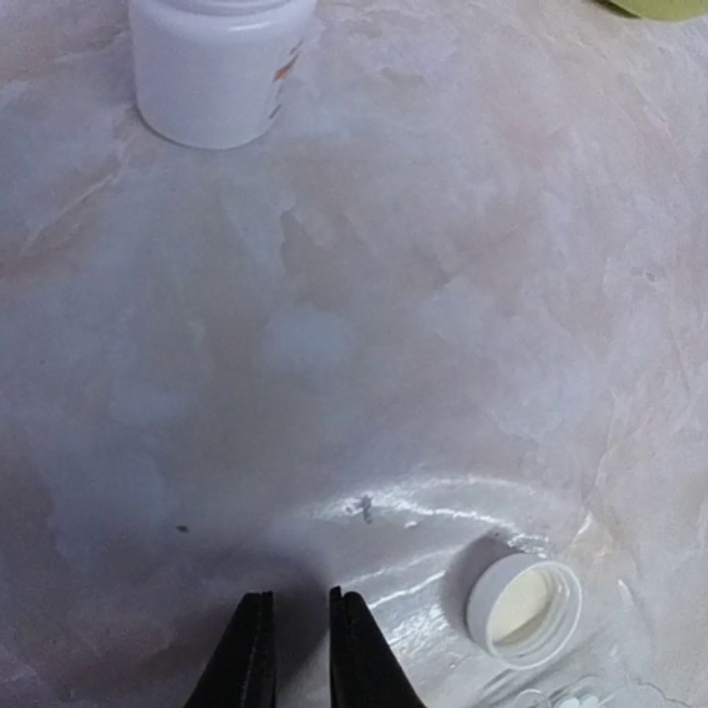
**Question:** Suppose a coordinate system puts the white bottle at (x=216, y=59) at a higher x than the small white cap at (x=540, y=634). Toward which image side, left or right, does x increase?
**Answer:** Left.

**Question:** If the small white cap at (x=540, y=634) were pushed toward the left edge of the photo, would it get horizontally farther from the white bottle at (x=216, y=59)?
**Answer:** No.

